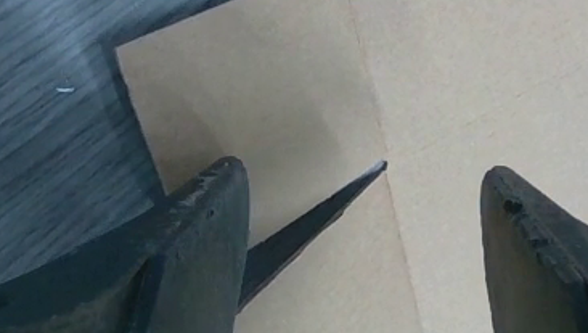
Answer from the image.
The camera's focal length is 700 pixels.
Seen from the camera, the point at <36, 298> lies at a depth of 8 cm.
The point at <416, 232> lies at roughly 20 cm from the camera.
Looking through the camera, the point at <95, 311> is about 7 cm away.
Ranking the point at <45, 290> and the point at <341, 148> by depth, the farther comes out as the point at <341, 148>.
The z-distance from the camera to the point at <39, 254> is 15 cm.
